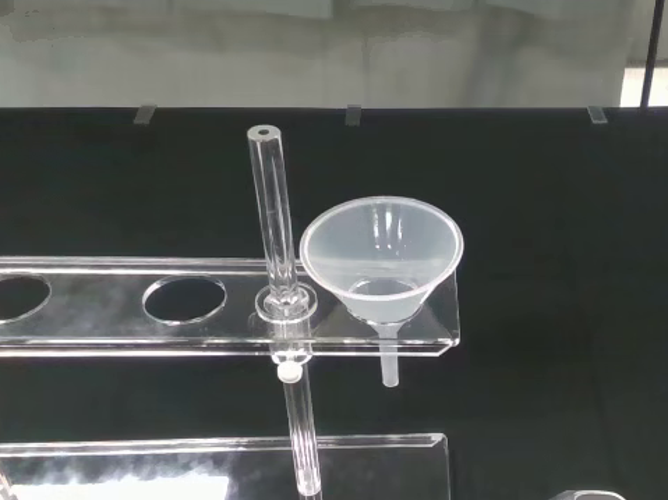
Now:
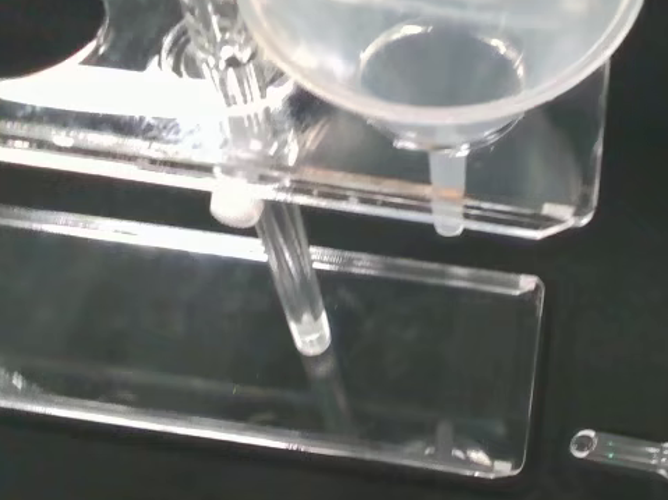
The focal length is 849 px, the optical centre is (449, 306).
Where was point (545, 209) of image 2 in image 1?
[439, 340]
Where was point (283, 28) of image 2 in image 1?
[318, 278]
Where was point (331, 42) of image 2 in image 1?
[333, 285]
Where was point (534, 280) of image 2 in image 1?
[440, 435]
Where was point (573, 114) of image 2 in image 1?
[441, 303]
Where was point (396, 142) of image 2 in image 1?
[365, 322]
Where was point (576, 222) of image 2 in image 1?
[450, 344]
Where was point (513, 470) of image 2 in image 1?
out of view
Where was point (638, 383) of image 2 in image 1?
[512, 483]
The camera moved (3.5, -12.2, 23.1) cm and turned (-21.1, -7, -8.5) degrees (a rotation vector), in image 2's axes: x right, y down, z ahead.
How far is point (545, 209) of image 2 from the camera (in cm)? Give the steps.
Match in image 1: (439, 340)
Lens distortion: small
With the camera's turn undone = (439, 340) rotated by (21.1, 7, 8.5) degrees = (565, 23)
Shift in y = 23 - 209 = -186 px
Pixels from centre = 23 - 306 = -283 px
Depth = (focal length × move down - pixels from centre × move ahead) / shift = (849 × (-12.2) - (-283) × 23.1) / (-186) = (-10357.8 - (-6537.3)) / (-186) = -3820.5 / (-186) = 20.5 cm
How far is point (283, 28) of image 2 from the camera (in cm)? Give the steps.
Match in image 1: (318, 278)
Lens distortion: small
With the camera's turn undone = (318, 278) rotated by (21.1, 7, 8.5) degrees = (447, -64)
Shift in x = 447 - 283 = 164 px
Pixels from centre = 447 - 449 = -2 px
Depth = (focal length × move right - pixels from centre × move ahead) / shift = (849 × 3.5 - (-2) × 23.1) / 164 = (2971.5 - (-46.2)) / 164 = 3017.7 / 164 = 18.4 cm
